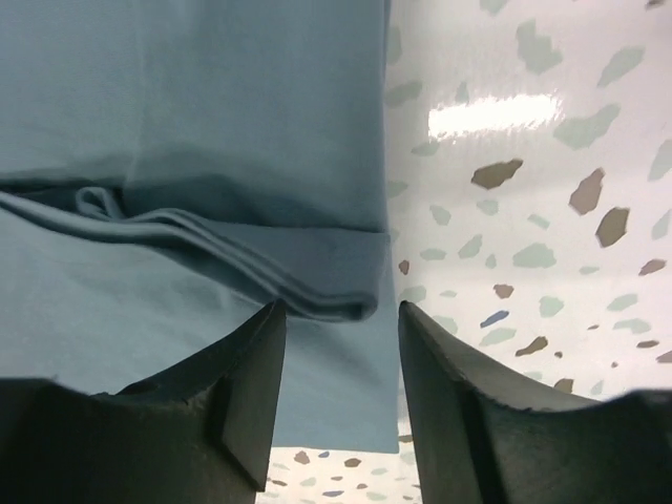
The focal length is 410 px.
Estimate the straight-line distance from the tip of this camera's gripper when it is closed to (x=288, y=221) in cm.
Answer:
4.1

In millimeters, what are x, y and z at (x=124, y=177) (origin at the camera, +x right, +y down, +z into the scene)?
(-85, -31, 159)

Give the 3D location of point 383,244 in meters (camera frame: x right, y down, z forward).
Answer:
(0.015, -0.006, 0.162)

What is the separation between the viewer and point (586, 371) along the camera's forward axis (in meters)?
0.24

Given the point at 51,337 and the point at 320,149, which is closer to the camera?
the point at 320,149

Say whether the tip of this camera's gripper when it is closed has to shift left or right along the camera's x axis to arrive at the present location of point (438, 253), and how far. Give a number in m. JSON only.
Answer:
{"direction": "right", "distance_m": 0.045}

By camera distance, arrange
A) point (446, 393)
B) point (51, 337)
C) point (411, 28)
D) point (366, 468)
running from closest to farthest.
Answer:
1. point (446, 393)
2. point (411, 28)
3. point (51, 337)
4. point (366, 468)

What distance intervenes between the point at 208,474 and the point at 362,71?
11.6 cm

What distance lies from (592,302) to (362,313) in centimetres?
12.7

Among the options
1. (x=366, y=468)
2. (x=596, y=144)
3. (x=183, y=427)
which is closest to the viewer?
(x=183, y=427)

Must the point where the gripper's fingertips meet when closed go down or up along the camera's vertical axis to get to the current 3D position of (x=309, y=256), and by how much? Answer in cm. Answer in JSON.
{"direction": "up", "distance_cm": 1.9}

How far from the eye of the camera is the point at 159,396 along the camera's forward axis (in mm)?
63

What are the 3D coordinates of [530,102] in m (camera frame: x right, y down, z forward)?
(0.067, -0.056, 0.147)

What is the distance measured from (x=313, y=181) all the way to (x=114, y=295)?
0.366 ft

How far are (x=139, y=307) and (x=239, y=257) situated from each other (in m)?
0.07

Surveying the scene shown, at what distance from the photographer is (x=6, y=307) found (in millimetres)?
205

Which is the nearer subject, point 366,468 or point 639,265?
point 639,265

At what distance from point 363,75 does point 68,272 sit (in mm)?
156

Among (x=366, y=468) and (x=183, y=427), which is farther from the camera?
(x=366, y=468)

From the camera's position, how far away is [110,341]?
21.5cm

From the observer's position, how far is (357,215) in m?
0.16

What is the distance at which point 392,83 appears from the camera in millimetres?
145

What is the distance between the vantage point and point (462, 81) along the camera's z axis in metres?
0.14

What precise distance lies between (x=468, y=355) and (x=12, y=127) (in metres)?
0.17

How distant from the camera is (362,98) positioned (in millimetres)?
134

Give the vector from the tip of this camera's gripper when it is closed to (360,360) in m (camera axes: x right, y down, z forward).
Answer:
(0.009, 0.033, 0.056)

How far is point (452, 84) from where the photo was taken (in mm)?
144
